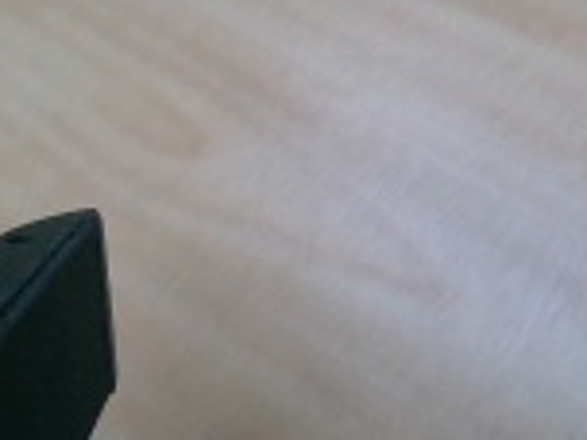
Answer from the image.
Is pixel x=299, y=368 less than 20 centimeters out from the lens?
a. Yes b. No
a
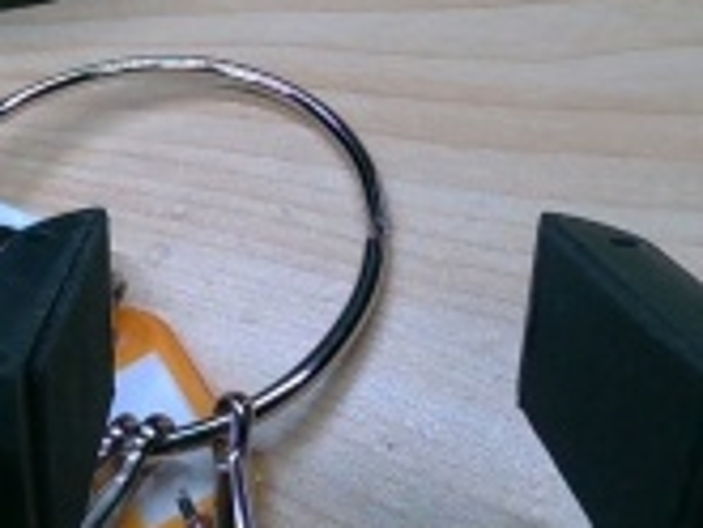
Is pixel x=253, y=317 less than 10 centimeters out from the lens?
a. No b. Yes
a
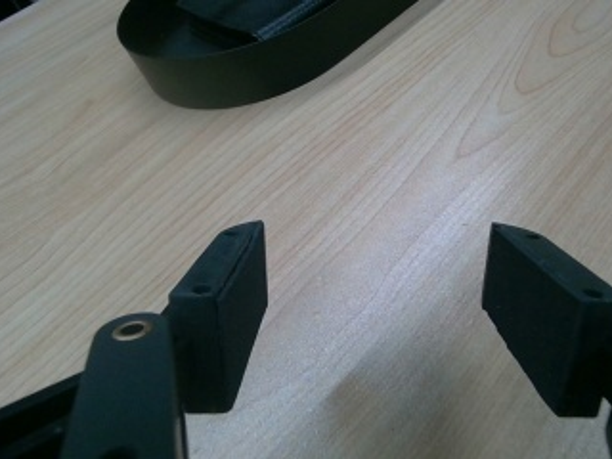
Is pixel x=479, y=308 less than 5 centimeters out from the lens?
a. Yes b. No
b
